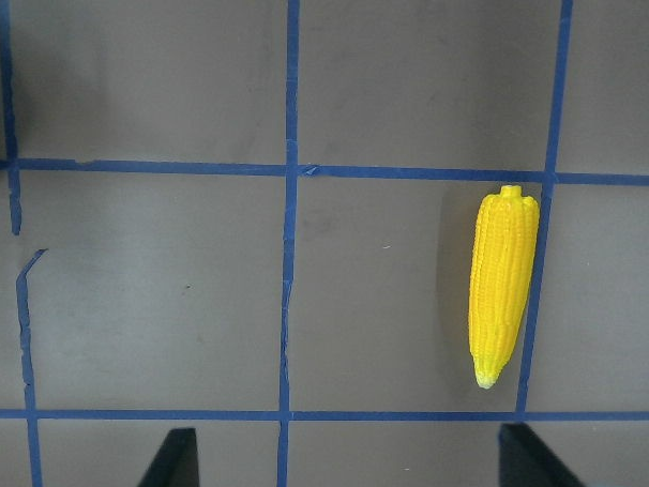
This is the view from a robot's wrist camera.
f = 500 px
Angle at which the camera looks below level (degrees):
79°
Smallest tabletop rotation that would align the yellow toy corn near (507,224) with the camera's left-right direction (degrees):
87°
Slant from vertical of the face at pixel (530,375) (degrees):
90°
